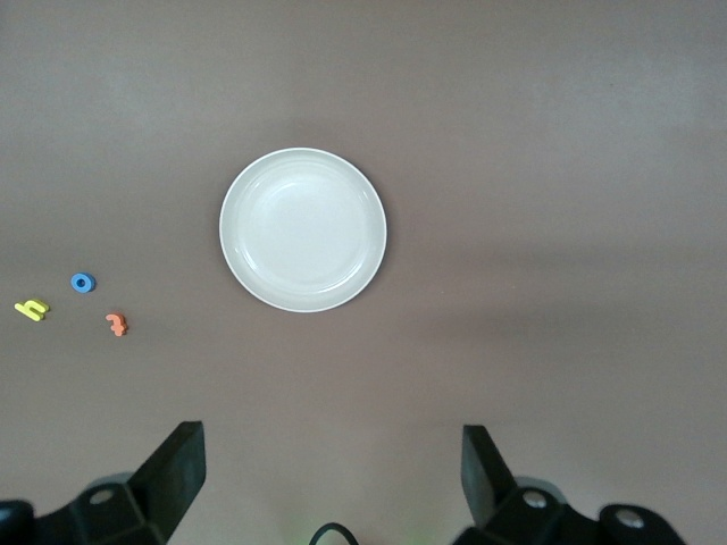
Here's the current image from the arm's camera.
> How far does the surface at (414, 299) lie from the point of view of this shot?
Roughly 57.5 centimeters.
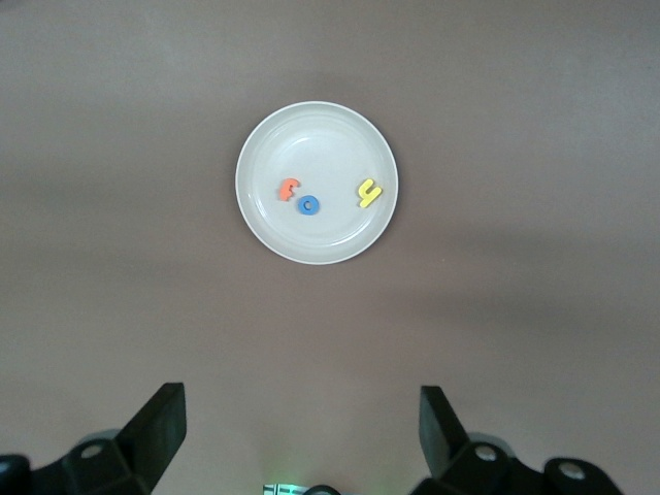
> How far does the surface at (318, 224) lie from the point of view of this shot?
Roughly 52.1 centimeters.
